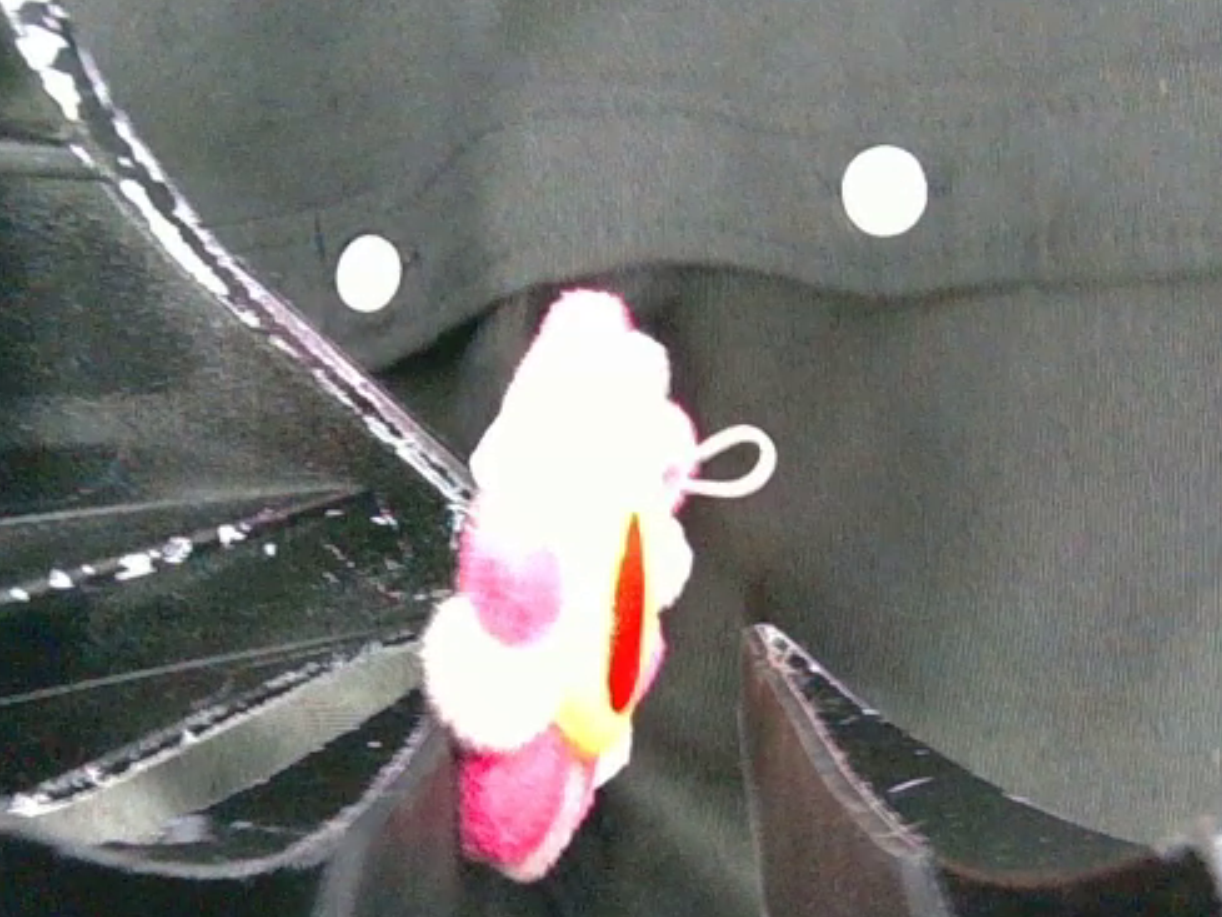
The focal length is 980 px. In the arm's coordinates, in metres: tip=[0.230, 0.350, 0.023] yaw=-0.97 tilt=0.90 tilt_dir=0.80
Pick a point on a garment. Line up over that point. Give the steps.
Garment: pixel (1088, 508)
Going straight down, the gripper lands at: (637, 642)
Gap right in the image ≈ 0.067 m
Gap up in the image ≈ 0.020 m
Image right, in the arm's axes = (cos(yaw), sin(yaw)) = (cos(-0.97), sin(-0.97)) = (0.565, -0.825)
Image up, in the arm's axes = (-sin(yaw), cos(yaw)) = (0.825, 0.565)
Move = gap right × image right + gap up × image up = 0.067 × (0.565, -0.825) + 0.020 × (0.825, 0.565) = (0.054, -0.044) m
New position = tip + move = (0.230, 0.350) + (0.054, -0.044) = (0.284, 0.306) m
Length of the move = √(0.054² + (-0.044)²) = 0.070 m
Lined up before the move (within 0.02 m)? 0.070 ≥ 0.02, so no
